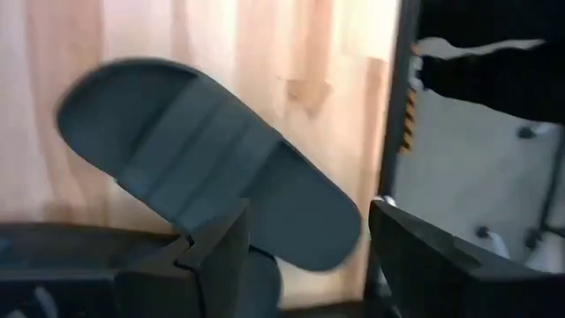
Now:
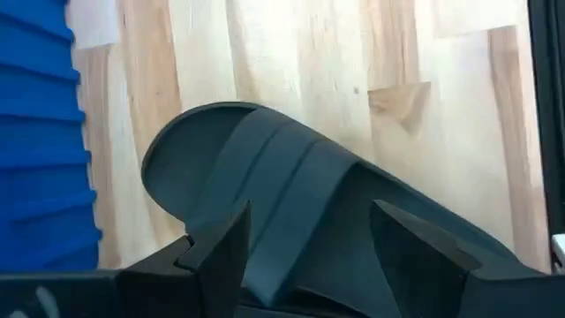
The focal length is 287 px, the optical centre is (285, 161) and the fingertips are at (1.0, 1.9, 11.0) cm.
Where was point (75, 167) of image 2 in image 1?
out of view
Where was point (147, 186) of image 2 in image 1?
[63, 132]
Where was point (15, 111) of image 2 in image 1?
out of view
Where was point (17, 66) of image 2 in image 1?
out of view
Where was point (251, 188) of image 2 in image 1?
[193, 155]
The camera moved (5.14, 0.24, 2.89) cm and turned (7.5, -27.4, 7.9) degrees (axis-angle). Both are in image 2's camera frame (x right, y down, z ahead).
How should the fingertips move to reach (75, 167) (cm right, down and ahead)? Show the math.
Same point in image 1: out of view, so can't triangulate
Depth by eye ≈ 21.3 cm
Right of the camera ≈ -15.8 cm
Down from the camera ≈ 0.4 cm
Offset = (right, down, depth) − fingertips = (-15.8, 0.4, 21.3) − (1.0, 1.9, 11.0) = (-16.8, -1.5, 10.3) cm
Is that point where the fingertips would close? no
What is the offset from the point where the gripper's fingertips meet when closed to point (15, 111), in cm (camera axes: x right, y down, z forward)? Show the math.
Same point in image 1: out of view, so can't triangulate
Depth by eye ≈ 17.3 cm
Right of the camera ≈ -16.5 cm
Down from the camera ≈ -3.0 cm
Offset = (right, down, depth) − fingertips = (-16.5, -3.0, 17.3) − (1.0, 1.9, 11.0) = (-17.5, -4.9, 6.3) cm
Is that point where the fingertips would close? no
